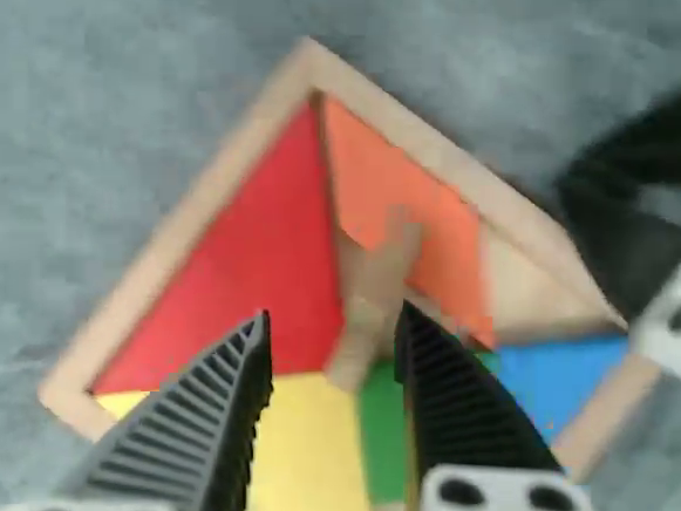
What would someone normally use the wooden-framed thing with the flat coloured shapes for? Playing with a shape puzzle.
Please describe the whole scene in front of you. A wooden frame holding flat red, orange, yellow, green and blue pieces sits on a mottled grey surface. My two dark ridged gripper fingers reach in from the bottom, with a blurry tan stick-like piece near their tips. Something black and white is partly visible at the right edge.
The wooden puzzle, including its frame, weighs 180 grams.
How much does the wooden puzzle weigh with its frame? It weighs 180 grams.
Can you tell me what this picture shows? It shows my gripper's two dark ridged fingers over a wooden-framed puzzle with brightly coloured pieces, with a tan stick-like piece near the fingertips.
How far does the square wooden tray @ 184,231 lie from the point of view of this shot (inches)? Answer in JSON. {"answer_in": 5.7}
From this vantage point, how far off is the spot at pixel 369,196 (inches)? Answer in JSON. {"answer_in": 5.6}
